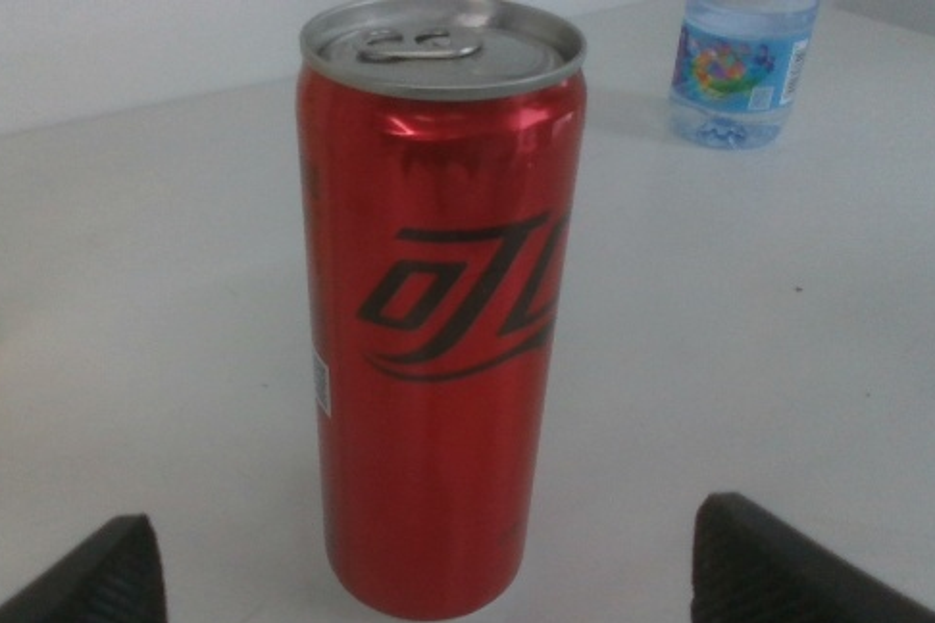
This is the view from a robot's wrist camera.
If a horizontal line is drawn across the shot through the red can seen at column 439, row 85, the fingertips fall below it.
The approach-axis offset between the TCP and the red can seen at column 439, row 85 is 2 in.
